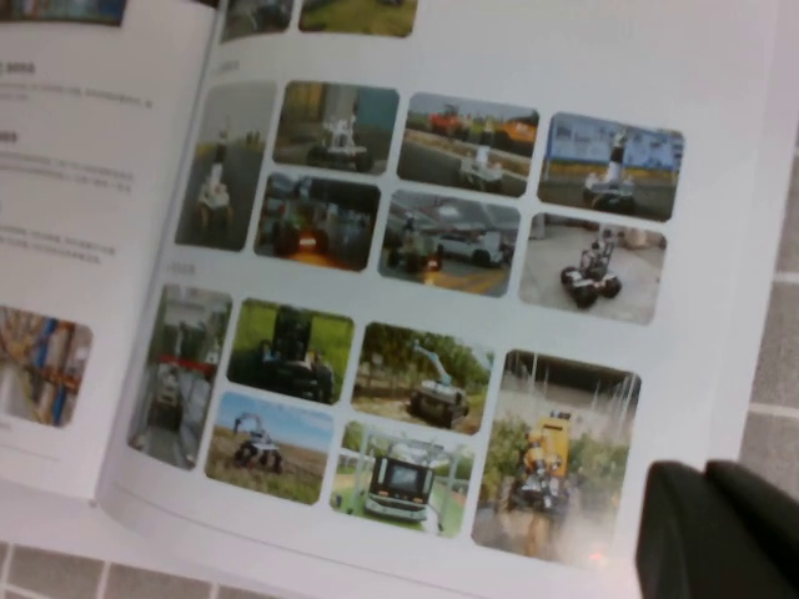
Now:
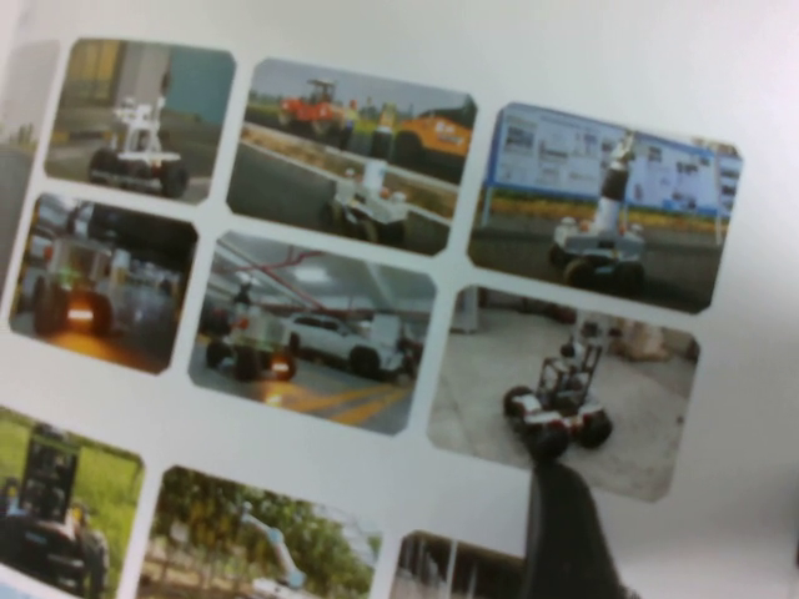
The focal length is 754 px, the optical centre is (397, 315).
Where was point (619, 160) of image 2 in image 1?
[618, 141]
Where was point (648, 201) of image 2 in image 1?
[635, 163]
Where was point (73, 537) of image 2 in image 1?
[310, 368]
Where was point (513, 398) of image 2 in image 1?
[566, 273]
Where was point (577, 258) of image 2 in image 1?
[598, 195]
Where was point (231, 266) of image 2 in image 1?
[401, 209]
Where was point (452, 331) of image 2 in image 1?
[530, 238]
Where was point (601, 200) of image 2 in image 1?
[610, 163]
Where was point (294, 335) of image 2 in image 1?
[440, 245]
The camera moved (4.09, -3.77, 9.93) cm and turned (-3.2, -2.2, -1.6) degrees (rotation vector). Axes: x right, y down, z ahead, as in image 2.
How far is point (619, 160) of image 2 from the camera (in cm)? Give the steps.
Same point in image 1: (618, 141)
Lens distortion: small
Without the rotation = (618, 141) rotated by (3.2, 2.2, 1.6) degrees = (659, 100)
Parallax in y = 100 − 160 = -60 px
Pixels from centre = 100 − 315 = -215 px
Depth = (focal length × move down − pixels from centre × move ahead) / parallax = (754 × (-3.77) − (-215) × 9.93) / (-60) = (-2842.58 − (-2134.95)) / (-60) = -707.63 / (-60) = 11.8 cm
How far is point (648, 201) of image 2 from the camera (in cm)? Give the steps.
Same point in image 1: (635, 163)
Lens distortion: small
Without the rotation = (635, 163) rotated by (3.2, 2.2, 1.6) degrees = (675, 124)
Parallax in y = 124 − 201 = -77 px
Pixels from centre = 124 − 315 = -191 px
Depth = (focal length × move down − pixels from centre × move ahead) / parallax = (754 × (-3.77) − (-191) × 9.93) / (-77) = (-2842.58 − (-1896.63)) / (-77) = -945.95 / (-77) = 12.3 cm
